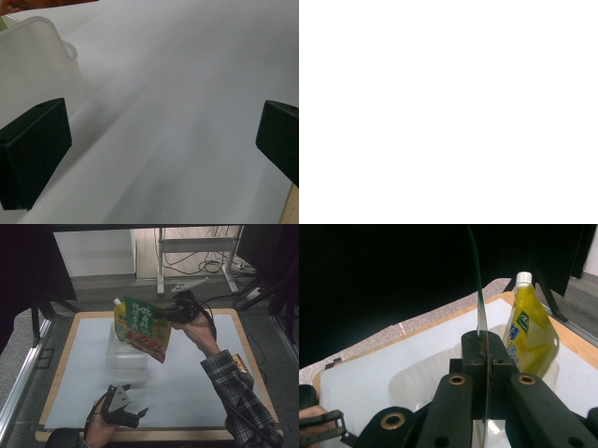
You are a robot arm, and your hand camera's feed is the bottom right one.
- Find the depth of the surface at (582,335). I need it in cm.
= 124.2
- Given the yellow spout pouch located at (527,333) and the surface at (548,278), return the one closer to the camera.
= yellow spout pouch located at (527,333)
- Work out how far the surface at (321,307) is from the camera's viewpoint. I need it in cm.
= 114.5
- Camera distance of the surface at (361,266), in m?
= 1.128
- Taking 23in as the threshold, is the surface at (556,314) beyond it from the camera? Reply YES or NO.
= YES.
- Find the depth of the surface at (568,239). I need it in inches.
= 43.3
